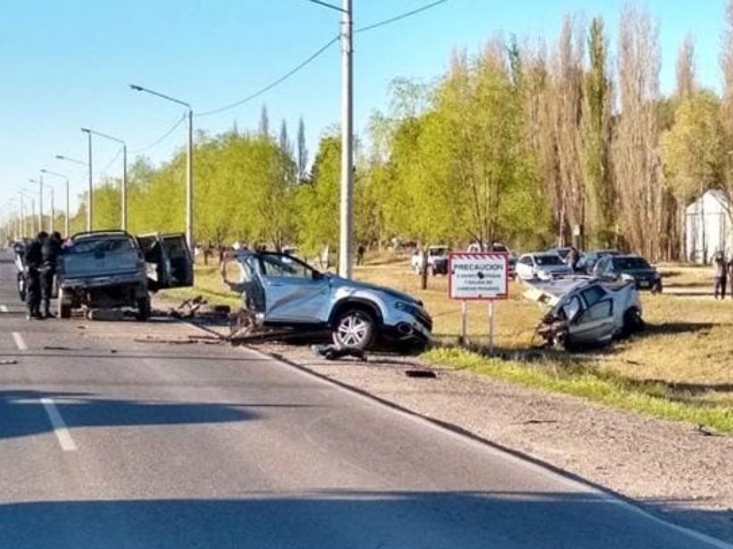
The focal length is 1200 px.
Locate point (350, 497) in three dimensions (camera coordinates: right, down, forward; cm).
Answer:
(-11, 157, 849)

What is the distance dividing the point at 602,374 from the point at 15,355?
11.0 m

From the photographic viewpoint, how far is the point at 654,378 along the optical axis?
89.5 feet

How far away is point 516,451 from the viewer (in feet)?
35.3

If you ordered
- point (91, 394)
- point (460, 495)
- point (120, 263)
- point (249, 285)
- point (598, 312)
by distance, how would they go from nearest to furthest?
point (460, 495) < point (91, 394) < point (249, 285) < point (120, 263) < point (598, 312)

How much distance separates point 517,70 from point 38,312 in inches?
1476

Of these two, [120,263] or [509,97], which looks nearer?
[120,263]

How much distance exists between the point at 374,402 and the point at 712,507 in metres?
6.06

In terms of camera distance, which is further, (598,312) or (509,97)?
(509,97)

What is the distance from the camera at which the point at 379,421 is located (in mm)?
12397

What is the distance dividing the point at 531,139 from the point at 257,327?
179 feet

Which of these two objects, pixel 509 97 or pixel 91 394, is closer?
pixel 91 394

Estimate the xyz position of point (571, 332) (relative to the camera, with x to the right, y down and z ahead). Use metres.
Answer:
(5.31, 1.50, 30.92)

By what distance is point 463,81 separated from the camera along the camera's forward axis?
47976 millimetres

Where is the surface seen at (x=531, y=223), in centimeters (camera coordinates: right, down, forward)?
(699, -218, 5080)

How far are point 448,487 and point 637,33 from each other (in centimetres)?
6678

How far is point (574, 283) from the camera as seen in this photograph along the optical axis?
35.1m

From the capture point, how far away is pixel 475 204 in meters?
48.7

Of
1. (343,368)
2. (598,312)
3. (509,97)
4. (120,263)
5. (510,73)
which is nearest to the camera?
(343,368)

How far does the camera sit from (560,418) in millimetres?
13037

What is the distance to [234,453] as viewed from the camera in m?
10.3

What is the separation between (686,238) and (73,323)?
59.0m

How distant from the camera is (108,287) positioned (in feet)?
86.7
